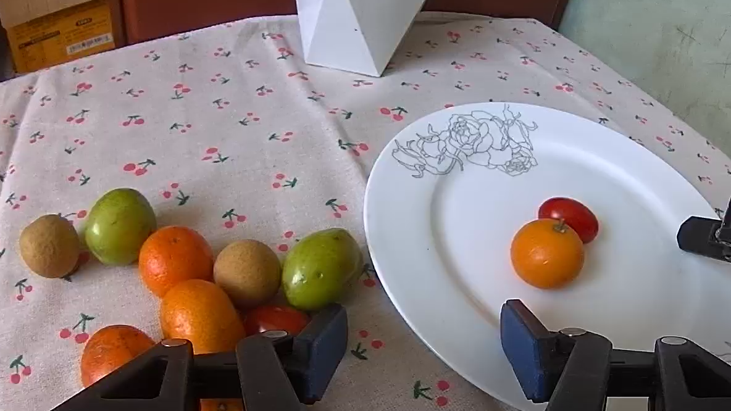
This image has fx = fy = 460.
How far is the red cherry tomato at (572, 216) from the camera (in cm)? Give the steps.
True size ~ 2.9 cm
Opposite edges: (543, 201), (598, 231)
Size in the image = sqrt((598 - 543)**2 + (231 - 201)**2) = 63 px
Depth = focal length * true size / size in the image = 460 * 2.9 / 63 = 21.2 cm
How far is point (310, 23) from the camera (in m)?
0.287
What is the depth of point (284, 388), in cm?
7.6
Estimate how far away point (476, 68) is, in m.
0.347
